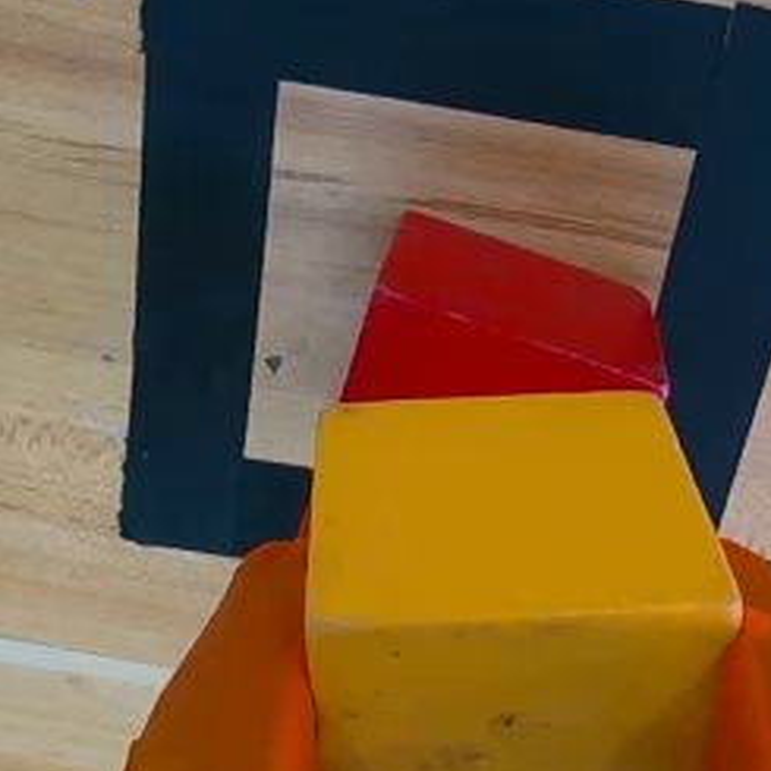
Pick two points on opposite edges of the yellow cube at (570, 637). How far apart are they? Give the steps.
True size ≈ 4.1 cm
Endpoints: (308, 649), (736, 630)
Apparent size = √((736 - 308)² + (649 - 630)²) = 428 px
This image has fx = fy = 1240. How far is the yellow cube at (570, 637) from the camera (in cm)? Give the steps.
Depth = focal length × true size / apparent size = 1240 × 4.1 / 428 = 11.9 cm
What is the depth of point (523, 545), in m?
0.12
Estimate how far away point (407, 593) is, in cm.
12.0
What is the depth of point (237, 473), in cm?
21.2
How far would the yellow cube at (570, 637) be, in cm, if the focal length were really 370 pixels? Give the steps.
Depth = focal length × true size / apparent size = 370 × 4.1 / 428 = 3.5 cm
